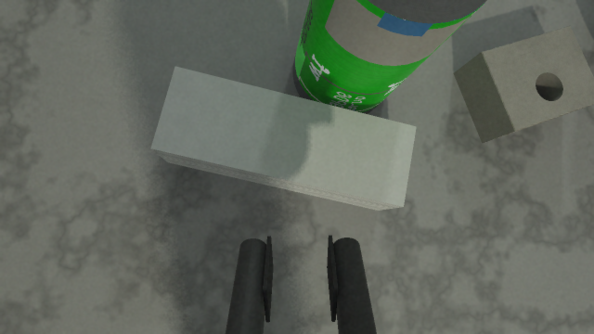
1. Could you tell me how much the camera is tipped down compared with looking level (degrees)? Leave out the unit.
78
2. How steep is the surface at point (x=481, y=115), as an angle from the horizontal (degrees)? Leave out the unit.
90
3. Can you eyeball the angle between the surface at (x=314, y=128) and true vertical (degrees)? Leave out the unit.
90
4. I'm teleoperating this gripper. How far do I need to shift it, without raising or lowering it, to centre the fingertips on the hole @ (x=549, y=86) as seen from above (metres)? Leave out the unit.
0.20
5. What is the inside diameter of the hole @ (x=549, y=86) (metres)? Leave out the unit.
0.02
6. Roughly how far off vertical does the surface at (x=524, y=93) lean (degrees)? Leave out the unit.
90
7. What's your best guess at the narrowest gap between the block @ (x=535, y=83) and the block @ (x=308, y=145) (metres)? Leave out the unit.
0.06
